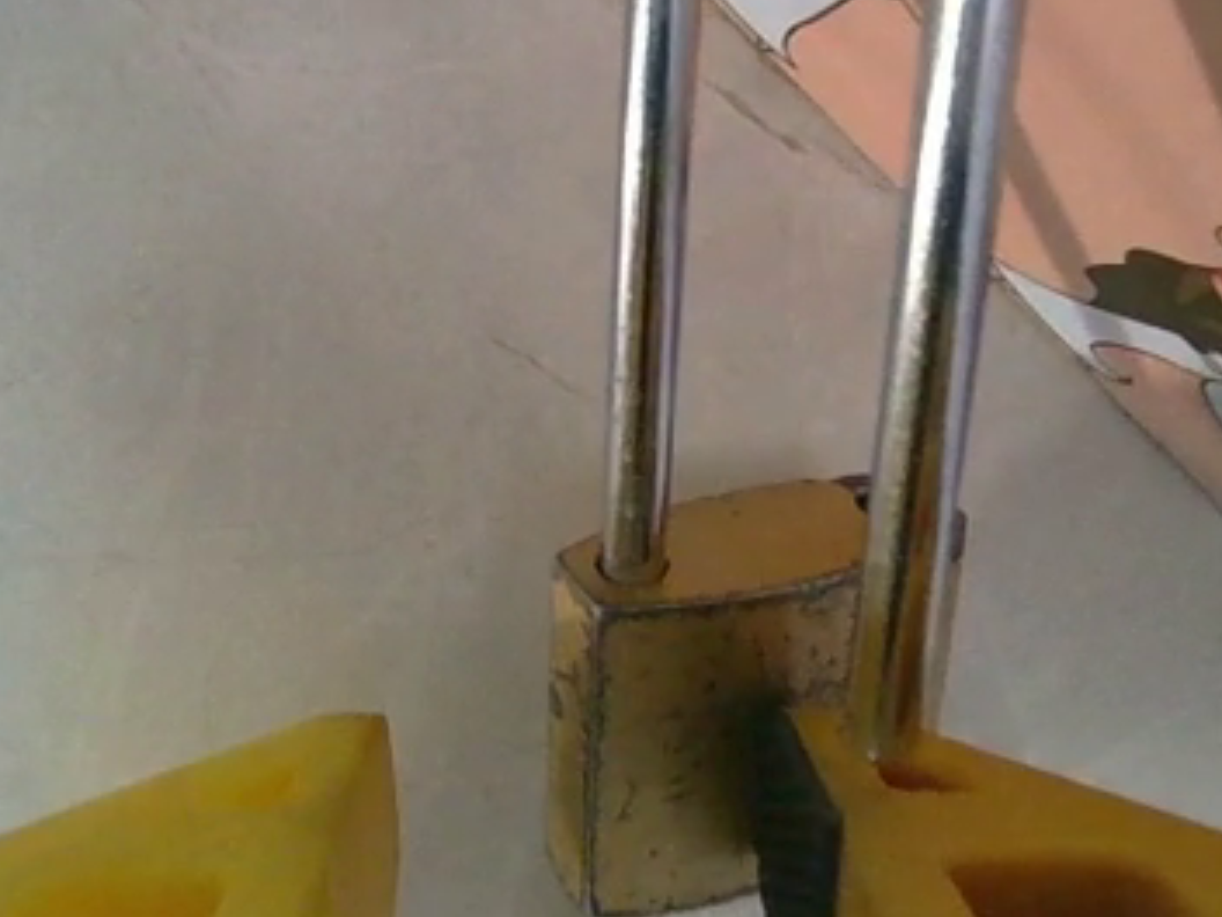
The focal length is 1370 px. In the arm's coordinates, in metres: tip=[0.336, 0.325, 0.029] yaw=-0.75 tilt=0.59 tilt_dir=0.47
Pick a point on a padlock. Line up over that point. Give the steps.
Padlock: pixel (702, 609)
Going straight down, the gripper lands at: (582, 790)
Offset right in the image ≈ 0.006 m
Offset up in the image ≈ 0.013 m
Image right, in the arm's axes = (cos(yaw), sin(yaw)) = (cos(-0.75), sin(-0.75)) = (0.732, -0.682)
Image up, in the arm's axes = (-sin(yaw), cos(yaw)) = (0.682, 0.732)
Move = offset right × image right + offset up × image up = 0.006 × (0.732, -0.682) + 0.013 × (0.682, 0.732) = (0.013, 0.005) m
New position = tip + move = (0.336, 0.325) + (0.013, 0.005) = (0.349, 0.330) m
Length of the move = √(0.013² + 0.005²) = 0.014 m
Lined up to begin with (within 0.02 m)? 0.014 < 0.02, so yes
